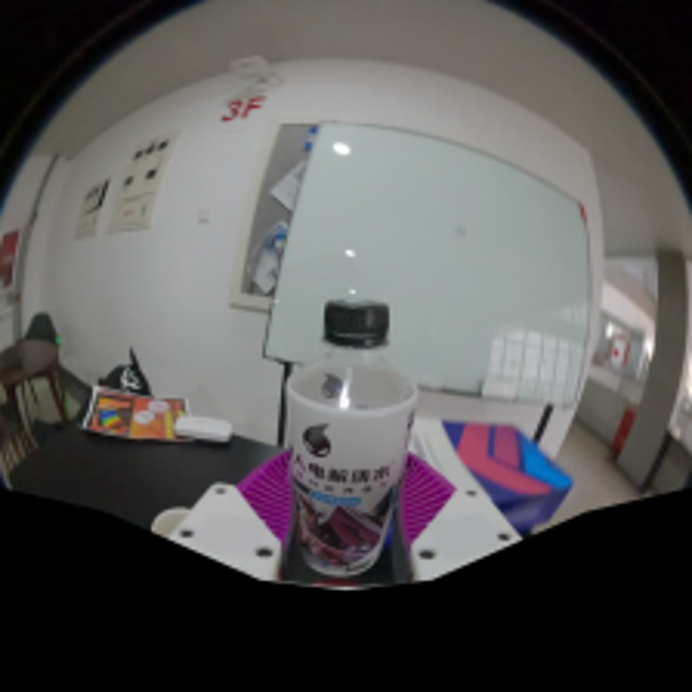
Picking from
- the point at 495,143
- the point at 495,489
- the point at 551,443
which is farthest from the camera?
the point at 551,443

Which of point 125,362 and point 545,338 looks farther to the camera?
point 125,362

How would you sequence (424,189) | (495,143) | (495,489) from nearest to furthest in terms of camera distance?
(495,489) < (424,189) < (495,143)

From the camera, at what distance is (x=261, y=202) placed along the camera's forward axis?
1.13 metres

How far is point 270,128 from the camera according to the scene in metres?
1.04

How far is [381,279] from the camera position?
0.79m

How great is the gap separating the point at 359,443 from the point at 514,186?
1113mm

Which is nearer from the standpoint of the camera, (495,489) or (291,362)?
(495,489)

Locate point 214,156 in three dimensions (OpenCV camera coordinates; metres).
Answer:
(-0.746, -1.071, 1.099)

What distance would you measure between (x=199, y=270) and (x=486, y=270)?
1.33m

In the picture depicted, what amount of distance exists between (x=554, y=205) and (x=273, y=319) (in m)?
1.20

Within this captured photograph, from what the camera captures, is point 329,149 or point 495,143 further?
point 495,143

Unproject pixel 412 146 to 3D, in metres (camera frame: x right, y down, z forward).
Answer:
(0.238, -0.715, 0.756)

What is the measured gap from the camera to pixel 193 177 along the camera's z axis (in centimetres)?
112.7

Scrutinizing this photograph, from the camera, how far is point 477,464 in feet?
1.42

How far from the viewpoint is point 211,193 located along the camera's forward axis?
114.9cm

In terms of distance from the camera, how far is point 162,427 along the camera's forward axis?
19.03 inches

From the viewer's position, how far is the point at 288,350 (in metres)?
0.82

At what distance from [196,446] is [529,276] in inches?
43.39

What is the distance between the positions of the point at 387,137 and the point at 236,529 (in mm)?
1087

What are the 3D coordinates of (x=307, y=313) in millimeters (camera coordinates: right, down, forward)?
(-118, -96, 811)

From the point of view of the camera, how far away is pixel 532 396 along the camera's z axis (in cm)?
80.3

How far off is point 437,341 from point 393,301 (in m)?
0.18
